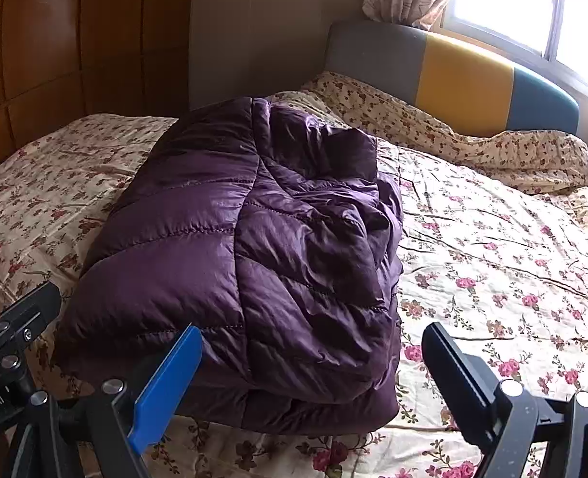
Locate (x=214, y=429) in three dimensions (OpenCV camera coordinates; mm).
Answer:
(-54, 123, 161)

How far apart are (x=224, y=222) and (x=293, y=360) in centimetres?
8.5

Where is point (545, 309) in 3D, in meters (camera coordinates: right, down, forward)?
(0.308, 0.083, 0.260)

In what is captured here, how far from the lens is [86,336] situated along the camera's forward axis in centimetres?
12.0

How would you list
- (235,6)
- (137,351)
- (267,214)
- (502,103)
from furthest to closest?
1. (235,6)
2. (502,103)
3. (267,214)
4. (137,351)

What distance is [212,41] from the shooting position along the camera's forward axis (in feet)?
4.354

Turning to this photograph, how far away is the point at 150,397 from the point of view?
0.066m

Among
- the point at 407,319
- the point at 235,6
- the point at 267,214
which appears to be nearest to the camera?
the point at 267,214

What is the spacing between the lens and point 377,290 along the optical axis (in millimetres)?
143

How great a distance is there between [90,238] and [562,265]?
63.6 cm

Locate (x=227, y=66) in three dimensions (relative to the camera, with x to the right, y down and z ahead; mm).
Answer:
(-370, -936, 1401)

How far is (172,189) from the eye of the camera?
0.651 ft

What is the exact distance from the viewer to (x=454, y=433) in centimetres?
15.9

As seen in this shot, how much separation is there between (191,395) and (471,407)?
0.465 ft

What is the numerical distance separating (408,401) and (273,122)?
0.845ft

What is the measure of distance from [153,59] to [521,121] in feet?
5.471

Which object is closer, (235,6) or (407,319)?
(407,319)

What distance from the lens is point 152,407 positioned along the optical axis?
0.066 metres

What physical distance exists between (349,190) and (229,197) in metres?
0.088

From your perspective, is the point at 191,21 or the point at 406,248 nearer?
the point at 406,248

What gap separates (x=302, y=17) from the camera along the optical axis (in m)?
1.145

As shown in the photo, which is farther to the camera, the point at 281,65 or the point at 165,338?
the point at 281,65

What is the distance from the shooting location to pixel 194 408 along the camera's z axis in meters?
0.148
